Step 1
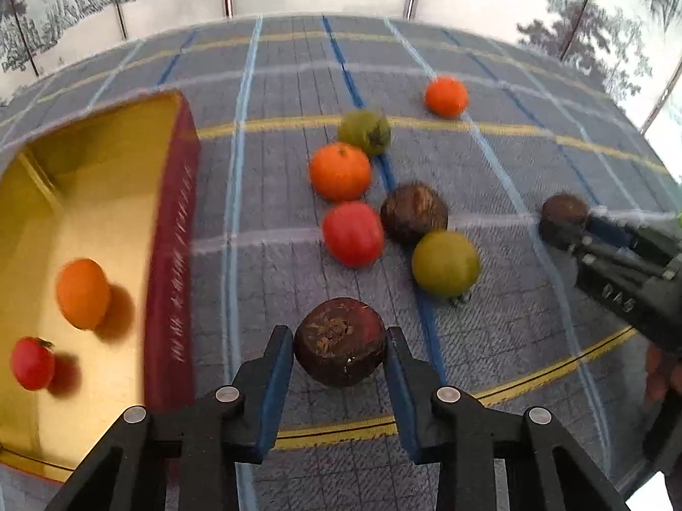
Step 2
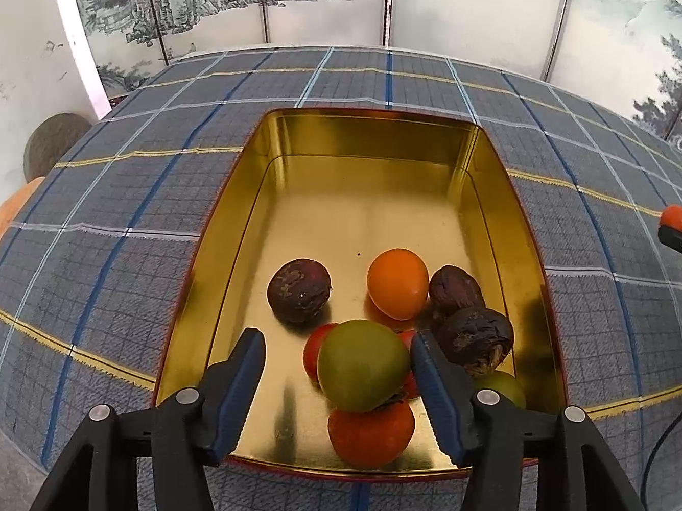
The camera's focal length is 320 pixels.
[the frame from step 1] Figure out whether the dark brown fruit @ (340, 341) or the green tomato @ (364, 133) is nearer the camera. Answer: Of the two, the green tomato @ (364, 133) and the dark brown fruit @ (340, 341), the one nearest the camera is the dark brown fruit.
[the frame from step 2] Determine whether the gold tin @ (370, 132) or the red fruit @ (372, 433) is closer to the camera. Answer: Comparing how far the gold tin @ (370, 132) and the red fruit @ (372, 433) are from the camera, the nearer is the red fruit.
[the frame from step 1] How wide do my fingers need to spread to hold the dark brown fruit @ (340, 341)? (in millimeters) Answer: The dark brown fruit @ (340, 341) measures 36 mm across.
